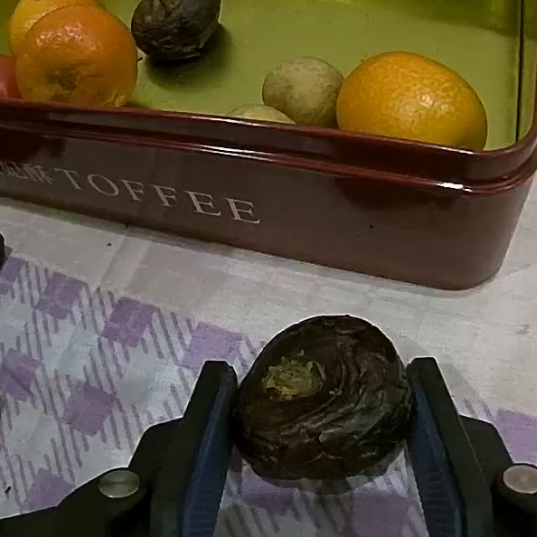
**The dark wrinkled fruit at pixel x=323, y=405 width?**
I'd say 3.5 cm.

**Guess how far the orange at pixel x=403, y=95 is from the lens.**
Somewhere near 13.2 cm.

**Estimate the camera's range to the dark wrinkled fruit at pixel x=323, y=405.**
Approximately 10.2 cm.

